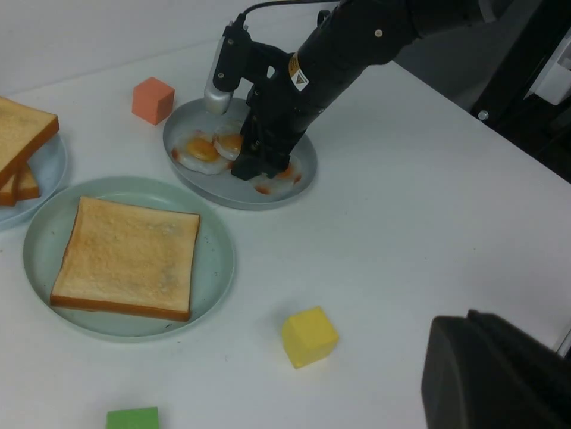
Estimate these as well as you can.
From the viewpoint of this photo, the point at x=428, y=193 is 27 inches away.
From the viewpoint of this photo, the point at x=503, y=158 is 31 inches away.
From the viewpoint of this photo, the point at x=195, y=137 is 25 inches away.
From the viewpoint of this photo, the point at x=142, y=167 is 23 inches away.
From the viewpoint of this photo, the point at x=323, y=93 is 20 inches away.
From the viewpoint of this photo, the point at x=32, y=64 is 24 inches away.
